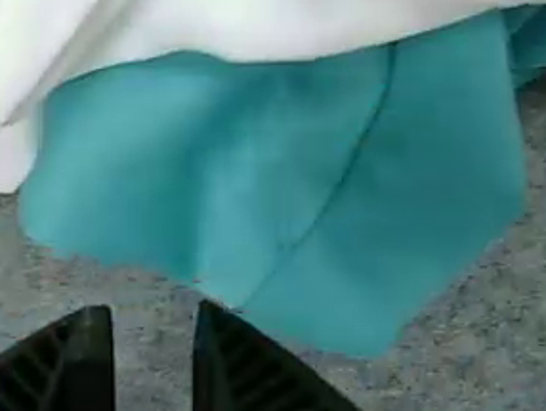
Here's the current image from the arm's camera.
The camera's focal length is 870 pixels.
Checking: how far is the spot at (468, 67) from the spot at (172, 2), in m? Looks like 0.046 meters.
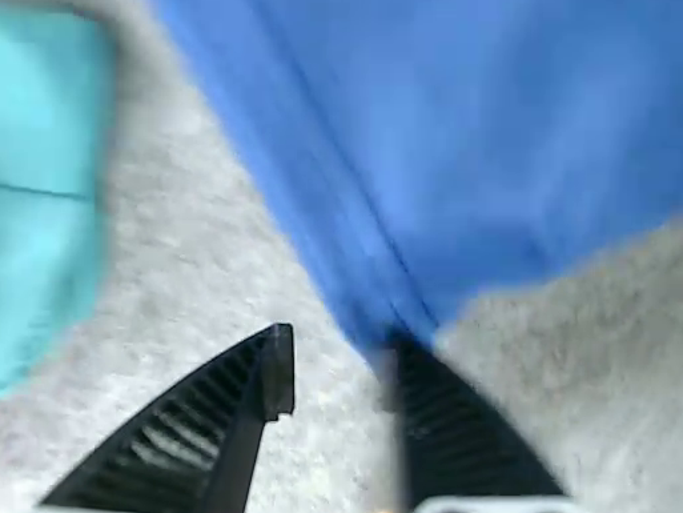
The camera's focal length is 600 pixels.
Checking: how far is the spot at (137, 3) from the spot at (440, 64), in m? Looks like 0.067 meters.
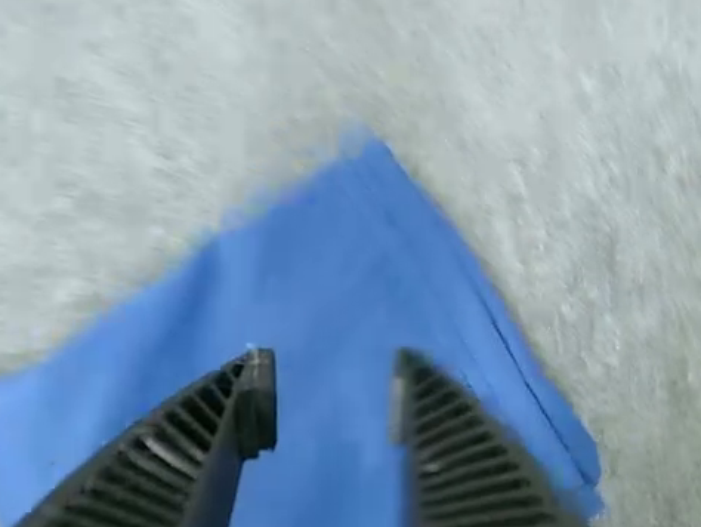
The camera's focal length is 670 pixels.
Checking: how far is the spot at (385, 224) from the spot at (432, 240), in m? Looks like 0.019 meters.
